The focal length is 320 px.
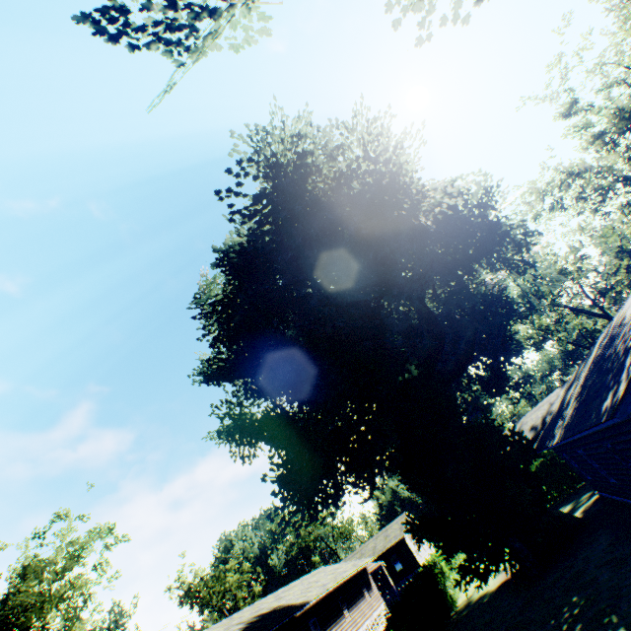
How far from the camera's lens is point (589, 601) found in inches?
382

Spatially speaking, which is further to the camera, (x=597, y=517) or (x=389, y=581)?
(x=389, y=581)

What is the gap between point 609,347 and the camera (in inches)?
404

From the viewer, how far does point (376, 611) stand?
29562 mm

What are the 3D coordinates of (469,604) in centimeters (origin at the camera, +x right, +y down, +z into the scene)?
(844, 1582, 1725)

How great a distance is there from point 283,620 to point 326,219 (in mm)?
24858

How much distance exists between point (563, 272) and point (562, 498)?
21.2 m

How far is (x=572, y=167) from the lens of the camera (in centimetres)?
2816

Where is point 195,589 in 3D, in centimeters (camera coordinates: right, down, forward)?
(-2244, 5125, 5909)

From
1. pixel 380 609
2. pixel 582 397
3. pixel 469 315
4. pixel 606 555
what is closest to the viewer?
pixel 582 397

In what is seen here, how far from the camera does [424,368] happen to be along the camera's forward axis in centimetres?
2031

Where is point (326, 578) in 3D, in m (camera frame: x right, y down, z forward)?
(1.04, 24.16, 29.02)

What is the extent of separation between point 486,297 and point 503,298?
4647 millimetres

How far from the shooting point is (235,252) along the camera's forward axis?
16.9 meters

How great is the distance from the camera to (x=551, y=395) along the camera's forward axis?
3569 centimetres

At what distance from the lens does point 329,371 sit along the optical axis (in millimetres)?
19500

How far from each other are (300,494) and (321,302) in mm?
14635

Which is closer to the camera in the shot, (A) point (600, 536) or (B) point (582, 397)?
(B) point (582, 397)

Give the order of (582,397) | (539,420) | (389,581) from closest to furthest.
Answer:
(582,397)
(539,420)
(389,581)

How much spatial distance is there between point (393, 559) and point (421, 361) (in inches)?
1753

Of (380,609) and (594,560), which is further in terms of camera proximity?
(380,609)

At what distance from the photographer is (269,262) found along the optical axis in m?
18.3

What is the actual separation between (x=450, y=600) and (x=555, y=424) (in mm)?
13304
